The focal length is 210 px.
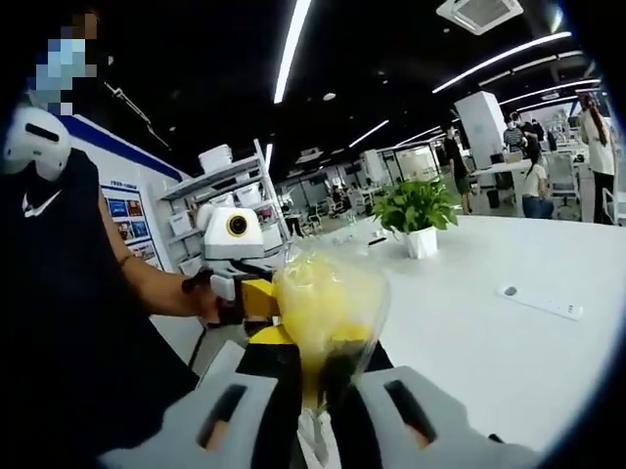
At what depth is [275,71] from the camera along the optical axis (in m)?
2.061

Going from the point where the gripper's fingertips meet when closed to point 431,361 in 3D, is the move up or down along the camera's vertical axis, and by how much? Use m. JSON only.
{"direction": "down", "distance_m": 0.211}

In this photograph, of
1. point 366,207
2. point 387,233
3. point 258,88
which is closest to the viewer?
point 387,233

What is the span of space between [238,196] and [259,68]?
166.1cm

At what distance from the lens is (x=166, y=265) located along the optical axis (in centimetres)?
191.8

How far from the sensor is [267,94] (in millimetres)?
2548

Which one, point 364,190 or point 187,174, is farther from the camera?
point 364,190

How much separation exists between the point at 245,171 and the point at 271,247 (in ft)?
3.712

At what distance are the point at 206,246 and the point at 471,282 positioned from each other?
666 millimetres

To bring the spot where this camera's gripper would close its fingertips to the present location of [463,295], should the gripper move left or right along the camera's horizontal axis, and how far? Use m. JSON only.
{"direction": "right", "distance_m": 0.404}

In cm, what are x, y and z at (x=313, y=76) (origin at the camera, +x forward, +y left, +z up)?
(240.4, 1.5, 226.0)

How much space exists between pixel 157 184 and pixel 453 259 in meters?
3.232

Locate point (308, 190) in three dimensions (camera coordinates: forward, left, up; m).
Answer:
(5.842, 0.168, 1.176)

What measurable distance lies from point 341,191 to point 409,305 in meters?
5.548

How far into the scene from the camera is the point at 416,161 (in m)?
5.104

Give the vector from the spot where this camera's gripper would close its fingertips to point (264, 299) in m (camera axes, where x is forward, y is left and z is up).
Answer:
(0.012, 0.047, 0.006)

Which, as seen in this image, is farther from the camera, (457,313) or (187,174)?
(187,174)

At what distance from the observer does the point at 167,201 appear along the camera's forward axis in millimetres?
2412

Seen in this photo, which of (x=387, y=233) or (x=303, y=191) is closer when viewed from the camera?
(x=387, y=233)

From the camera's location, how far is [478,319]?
0.337 meters

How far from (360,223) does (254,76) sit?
7.439 feet

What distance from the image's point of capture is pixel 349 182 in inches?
235.11

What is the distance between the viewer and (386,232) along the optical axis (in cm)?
131.4

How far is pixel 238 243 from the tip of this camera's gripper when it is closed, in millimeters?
145

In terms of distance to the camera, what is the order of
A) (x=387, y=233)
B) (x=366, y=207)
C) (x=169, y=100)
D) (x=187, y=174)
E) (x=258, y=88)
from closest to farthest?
(x=387, y=233) < (x=169, y=100) < (x=258, y=88) < (x=187, y=174) < (x=366, y=207)

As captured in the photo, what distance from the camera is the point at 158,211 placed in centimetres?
210.3

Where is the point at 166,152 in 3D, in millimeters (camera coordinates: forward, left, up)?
(2668, 2515, 1332)
